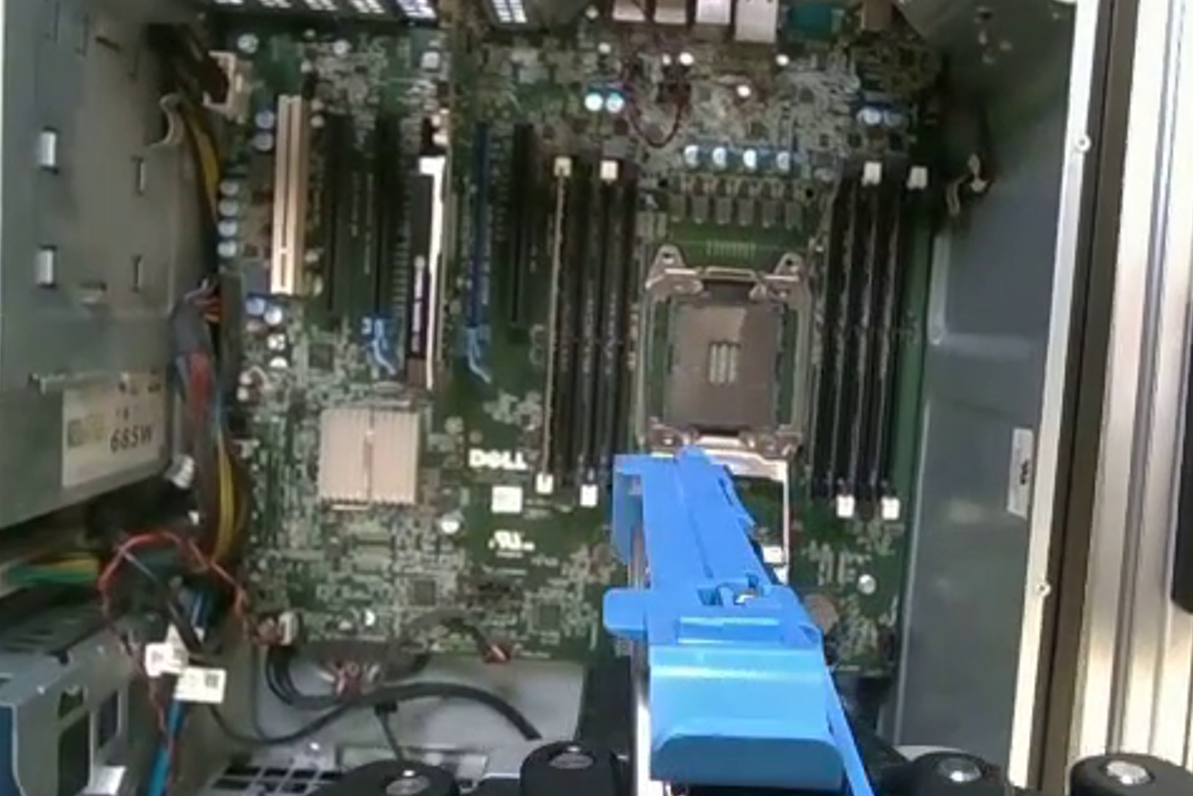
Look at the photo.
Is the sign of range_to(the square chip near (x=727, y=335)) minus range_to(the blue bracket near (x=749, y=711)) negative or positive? positive
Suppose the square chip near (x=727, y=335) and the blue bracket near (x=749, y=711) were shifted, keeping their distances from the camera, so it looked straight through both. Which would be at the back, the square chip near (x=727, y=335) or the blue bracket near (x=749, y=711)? the square chip
